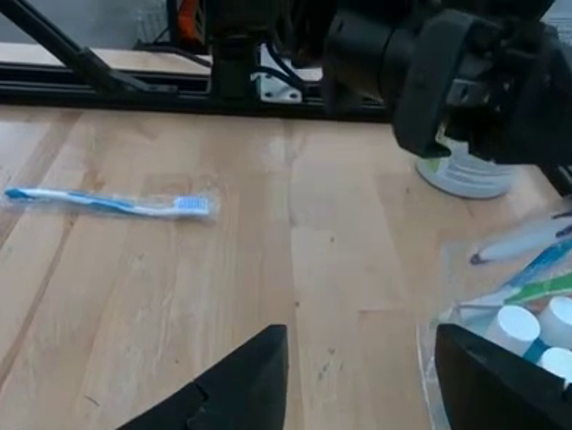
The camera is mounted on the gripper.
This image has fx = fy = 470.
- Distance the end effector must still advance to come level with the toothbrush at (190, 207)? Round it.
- around 31 cm
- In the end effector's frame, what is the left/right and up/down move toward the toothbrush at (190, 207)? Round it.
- left 12 cm; down 5 cm
